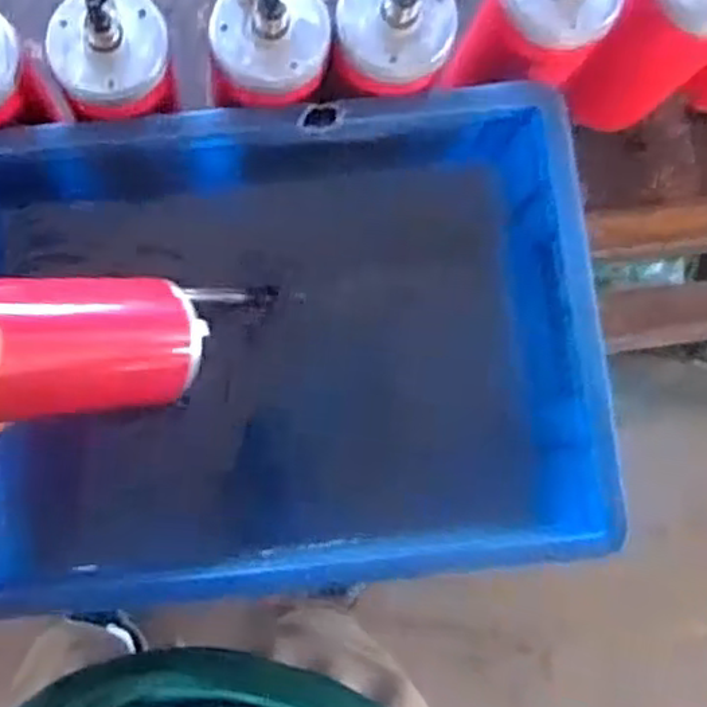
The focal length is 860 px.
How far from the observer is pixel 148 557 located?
590mm

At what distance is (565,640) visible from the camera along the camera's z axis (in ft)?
4.502

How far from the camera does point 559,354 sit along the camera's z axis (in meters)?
0.560

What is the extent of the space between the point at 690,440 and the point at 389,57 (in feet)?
3.582

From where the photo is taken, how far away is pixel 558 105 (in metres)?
0.551

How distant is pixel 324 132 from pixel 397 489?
0.850ft

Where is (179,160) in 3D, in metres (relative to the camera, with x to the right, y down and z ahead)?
(-0.120, -0.131, 0.572)

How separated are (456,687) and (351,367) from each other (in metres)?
0.867

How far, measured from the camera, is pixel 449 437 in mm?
631

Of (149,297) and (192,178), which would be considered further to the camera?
(192,178)

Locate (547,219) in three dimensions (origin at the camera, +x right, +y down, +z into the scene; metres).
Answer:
(0.120, -0.085, 0.562)

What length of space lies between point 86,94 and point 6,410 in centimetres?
19.7

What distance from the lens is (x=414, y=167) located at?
23.58 inches

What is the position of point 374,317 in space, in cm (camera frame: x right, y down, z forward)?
(1.2, -2.5, 62.0)

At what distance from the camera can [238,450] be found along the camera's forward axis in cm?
60.8

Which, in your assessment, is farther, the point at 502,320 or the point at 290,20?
the point at 502,320

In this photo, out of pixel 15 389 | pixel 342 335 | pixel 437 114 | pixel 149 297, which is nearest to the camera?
pixel 15 389

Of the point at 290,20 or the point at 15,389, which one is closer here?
the point at 15,389

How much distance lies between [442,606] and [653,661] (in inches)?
13.24

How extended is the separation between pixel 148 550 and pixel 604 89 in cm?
47.3

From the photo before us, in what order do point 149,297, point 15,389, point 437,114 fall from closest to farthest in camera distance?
point 15,389 → point 149,297 → point 437,114

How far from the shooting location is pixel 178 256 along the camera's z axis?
590 millimetres

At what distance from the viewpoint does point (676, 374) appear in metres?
1.444
